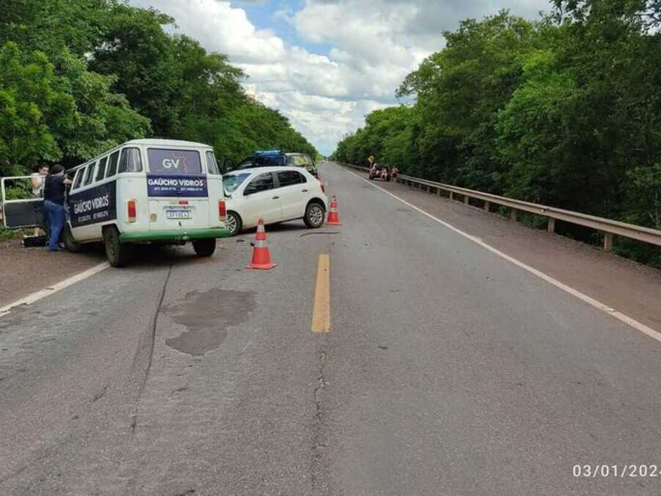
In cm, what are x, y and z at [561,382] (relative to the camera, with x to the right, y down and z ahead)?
(182, 106, 496)

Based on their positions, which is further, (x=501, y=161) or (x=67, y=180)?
(x=501, y=161)

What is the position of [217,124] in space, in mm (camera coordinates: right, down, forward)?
(-9044, -9882, 49075)

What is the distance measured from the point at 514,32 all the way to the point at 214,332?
41314 mm

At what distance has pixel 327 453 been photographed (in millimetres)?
3647

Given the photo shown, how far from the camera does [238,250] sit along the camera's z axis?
1263 centimetres

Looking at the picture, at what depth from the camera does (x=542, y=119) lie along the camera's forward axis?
72.7 feet

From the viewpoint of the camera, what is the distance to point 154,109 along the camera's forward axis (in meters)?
38.8

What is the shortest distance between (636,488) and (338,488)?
1596mm

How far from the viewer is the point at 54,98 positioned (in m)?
16.5

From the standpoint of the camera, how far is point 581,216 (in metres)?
15.5

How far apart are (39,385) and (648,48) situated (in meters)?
17.9

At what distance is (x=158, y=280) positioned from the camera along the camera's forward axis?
9229 mm

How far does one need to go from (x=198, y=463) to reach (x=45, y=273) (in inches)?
293

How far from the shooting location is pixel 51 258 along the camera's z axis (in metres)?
11.4

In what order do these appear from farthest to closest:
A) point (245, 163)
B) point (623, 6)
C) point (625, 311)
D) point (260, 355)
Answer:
point (245, 163)
point (623, 6)
point (625, 311)
point (260, 355)

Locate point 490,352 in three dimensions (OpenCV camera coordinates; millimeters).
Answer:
(1450, 954, 5705)

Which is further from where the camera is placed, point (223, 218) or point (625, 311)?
point (223, 218)

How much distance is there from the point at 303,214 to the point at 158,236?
661 cm

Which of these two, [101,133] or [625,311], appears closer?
[625,311]

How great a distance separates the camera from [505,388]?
4.79 metres

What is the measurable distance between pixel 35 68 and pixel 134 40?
23974mm

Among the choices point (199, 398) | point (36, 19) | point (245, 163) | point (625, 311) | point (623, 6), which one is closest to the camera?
point (199, 398)
